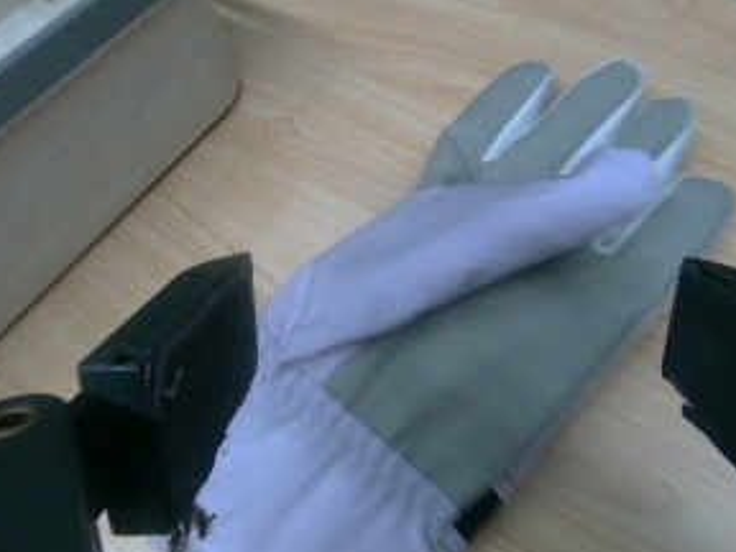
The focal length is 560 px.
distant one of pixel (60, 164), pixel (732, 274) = pixel (60, 164)
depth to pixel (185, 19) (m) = 0.23
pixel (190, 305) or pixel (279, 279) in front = pixel (190, 305)
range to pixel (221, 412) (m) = 0.08
